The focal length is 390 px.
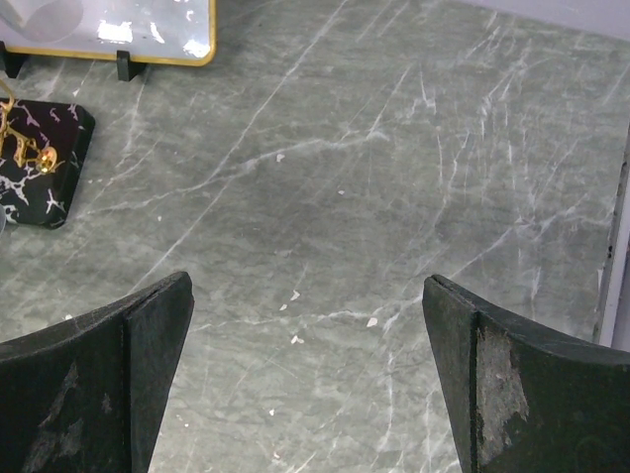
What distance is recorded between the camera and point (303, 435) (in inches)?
13.67

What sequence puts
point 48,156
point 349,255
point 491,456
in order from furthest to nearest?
point 48,156
point 349,255
point 491,456

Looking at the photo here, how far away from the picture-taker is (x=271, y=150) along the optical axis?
16.48 inches

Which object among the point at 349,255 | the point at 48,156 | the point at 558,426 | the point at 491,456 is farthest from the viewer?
the point at 48,156

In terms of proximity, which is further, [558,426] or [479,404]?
[479,404]

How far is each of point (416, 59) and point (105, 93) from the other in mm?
360

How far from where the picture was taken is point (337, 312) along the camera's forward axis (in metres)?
0.372

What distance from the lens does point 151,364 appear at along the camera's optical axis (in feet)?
0.365

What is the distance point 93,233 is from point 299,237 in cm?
21.7

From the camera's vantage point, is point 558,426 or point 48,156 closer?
point 558,426

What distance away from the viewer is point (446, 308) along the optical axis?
0.125 metres

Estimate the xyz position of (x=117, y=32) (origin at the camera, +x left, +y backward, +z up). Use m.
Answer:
(0.214, -0.421, 0.221)

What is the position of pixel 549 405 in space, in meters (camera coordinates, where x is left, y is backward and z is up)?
(-0.044, -0.071, -0.031)

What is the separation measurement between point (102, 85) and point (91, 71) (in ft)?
0.084

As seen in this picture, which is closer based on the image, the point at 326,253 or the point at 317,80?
the point at 326,253

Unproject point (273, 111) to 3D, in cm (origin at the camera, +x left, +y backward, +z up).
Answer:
(4.5, -43.0, 13.8)

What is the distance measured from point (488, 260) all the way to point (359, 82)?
235 millimetres

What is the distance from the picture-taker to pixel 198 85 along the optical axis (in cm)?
44.5

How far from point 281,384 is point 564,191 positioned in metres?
0.337

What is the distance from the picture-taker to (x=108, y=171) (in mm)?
426

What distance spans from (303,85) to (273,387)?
0.318m

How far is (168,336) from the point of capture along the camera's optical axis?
0.125 meters

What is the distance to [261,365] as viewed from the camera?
365mm
